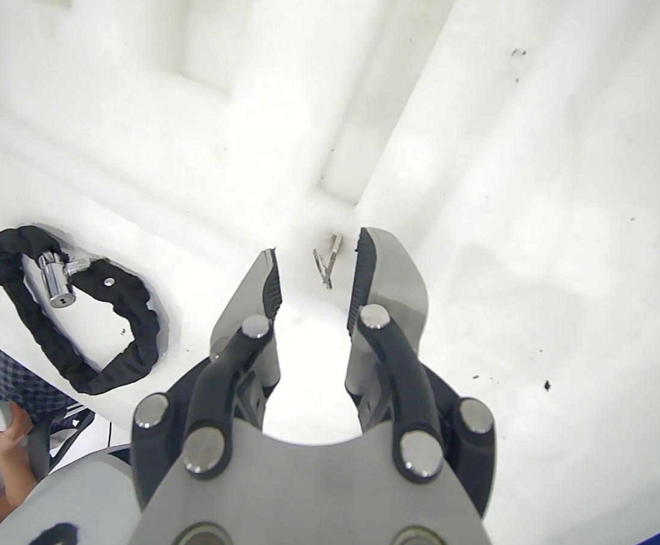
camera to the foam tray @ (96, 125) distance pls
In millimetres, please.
152
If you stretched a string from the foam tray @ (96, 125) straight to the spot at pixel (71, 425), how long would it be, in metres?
0.988
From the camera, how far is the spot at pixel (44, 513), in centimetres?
36.0
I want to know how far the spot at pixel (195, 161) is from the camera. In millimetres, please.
149
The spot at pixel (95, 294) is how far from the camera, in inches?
8.8
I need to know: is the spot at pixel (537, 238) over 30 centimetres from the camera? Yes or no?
No
